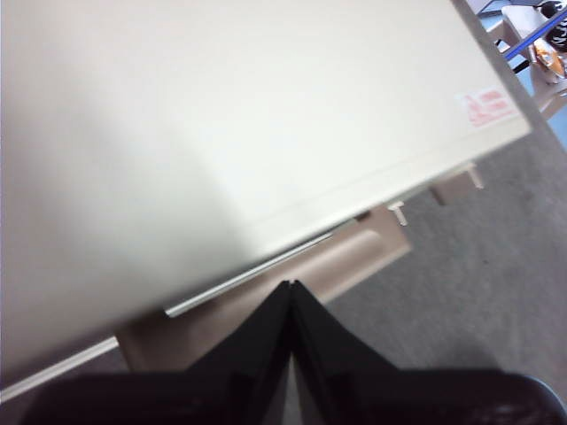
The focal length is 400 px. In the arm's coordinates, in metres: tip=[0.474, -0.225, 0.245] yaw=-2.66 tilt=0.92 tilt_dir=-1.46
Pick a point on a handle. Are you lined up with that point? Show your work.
Handle: at (246, 301)
Going straight down, the gripper lands at: (269, 322)
Offset right in the image ≈ -0.004 m
Offset up in the image ≈ 0.010 m
Image right, in the arm's axes = (cos(yaw), sin(yaw)) = (cos(-2.66), sin(-2.66)) = (-0.886, -0.463)
Image up, in the arm's axes = (-sin(yaw), cos(yaw)) = (0.463, -0.886)
Move = offset right × image right + offset up × image up = -0.004 × (-0.886, -0.463) + 0.010 × (0.463, -0.886) = (0.008, -0.007) m
Goal = tip + move = (0.474, -0.225) + (0.008, -0.007) = (0.482, -0.232) m
Distance to move = √(0.008² + (-0.007)²) = 0.011 m
Lined up (within 0.02 m)? 0.011 < 0.02, so yes
